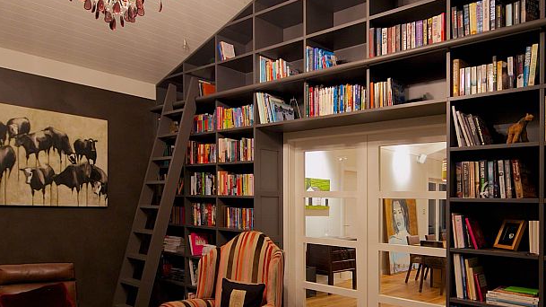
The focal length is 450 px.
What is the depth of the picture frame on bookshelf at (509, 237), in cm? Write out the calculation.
Edges: (515, 219), (505, 250)
True span ~ 20.6 cm
Span in the image = sqrt((515 - 505)**2 + (250 - 219)**2) = 33 px
Depth = focal length * true span / span in the image = 450 * 20.6 / 33 = 280.9 cm
